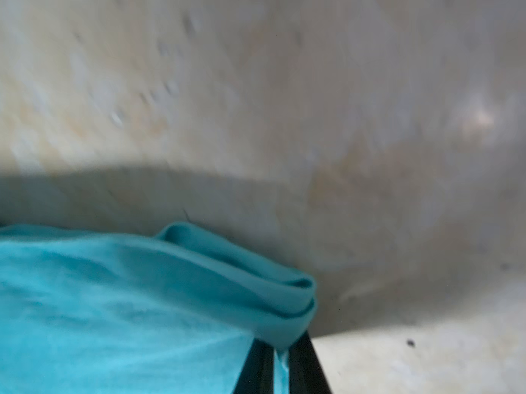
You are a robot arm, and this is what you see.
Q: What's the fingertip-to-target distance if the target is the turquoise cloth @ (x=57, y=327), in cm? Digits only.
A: 8.3
